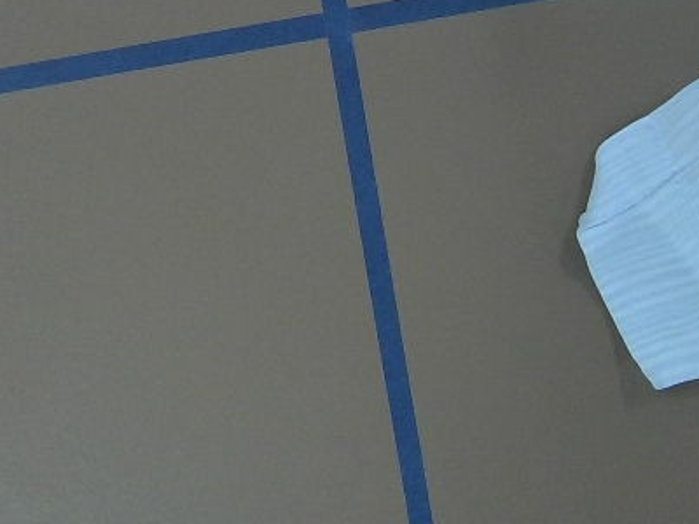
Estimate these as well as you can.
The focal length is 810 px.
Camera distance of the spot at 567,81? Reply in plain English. Its depth is about 12.9 in.
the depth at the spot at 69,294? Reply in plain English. 13.0 in from the camera.
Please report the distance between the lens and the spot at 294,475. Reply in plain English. 13.6 in, roughly.
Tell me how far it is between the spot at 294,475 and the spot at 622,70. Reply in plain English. Close to 8.4 in.
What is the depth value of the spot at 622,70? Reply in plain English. Roughly 13.0 in from the viewpoint.
